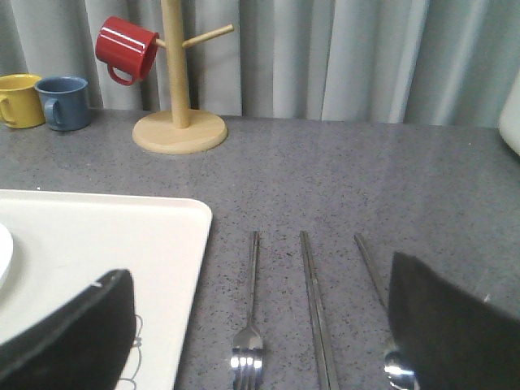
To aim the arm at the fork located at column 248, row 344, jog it 12 mm to the left and 165 mm down.
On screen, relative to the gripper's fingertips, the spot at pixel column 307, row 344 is lower.
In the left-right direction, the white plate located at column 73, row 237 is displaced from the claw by 201 mm to the left.
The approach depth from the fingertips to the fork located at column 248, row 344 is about 162 mm.
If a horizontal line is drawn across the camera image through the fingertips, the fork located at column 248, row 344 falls below it.
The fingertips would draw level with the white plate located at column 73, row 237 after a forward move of 282 mm.
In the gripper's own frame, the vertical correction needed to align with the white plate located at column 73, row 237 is 131 mm down.
